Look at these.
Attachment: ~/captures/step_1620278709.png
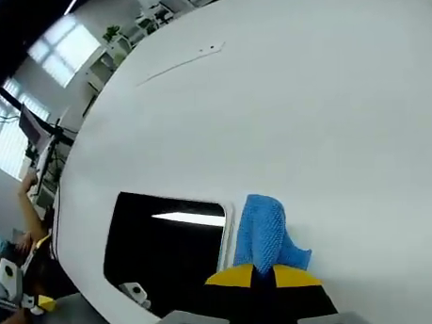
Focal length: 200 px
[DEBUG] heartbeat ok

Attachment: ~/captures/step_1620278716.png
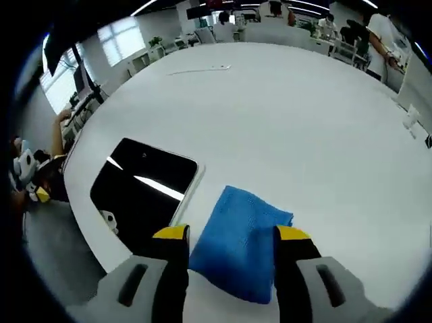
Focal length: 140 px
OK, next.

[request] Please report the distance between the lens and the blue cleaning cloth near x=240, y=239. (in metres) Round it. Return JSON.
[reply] {"result_m": 0.11}
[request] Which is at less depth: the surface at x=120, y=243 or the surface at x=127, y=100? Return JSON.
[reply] {"result": "surface at x=120, y=243"}
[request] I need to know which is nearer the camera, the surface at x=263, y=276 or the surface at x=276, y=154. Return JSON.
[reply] {"result": "surface at x=263, y=276"}
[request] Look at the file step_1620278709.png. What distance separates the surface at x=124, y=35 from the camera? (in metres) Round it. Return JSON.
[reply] {"result_m": 2.83}
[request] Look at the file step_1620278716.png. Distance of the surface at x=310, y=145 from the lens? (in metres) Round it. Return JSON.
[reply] {"result_m": 0.19}
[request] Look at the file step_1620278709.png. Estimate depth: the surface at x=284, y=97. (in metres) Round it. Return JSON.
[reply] {"result_m": 0.24}
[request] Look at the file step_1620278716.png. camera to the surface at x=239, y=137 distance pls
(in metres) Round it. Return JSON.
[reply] {"result_m": 0.21}
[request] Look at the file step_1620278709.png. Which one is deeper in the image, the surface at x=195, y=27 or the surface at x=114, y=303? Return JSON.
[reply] {"result": "surface at x=195, y=27"}
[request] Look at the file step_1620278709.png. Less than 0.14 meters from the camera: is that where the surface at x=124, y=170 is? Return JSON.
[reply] {"result": false}
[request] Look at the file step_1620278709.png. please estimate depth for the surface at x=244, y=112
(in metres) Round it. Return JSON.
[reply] {"result_m": 0.26}
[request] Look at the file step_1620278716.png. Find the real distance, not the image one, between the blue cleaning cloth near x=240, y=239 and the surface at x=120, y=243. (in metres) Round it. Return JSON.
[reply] {"result_m": 0.18}
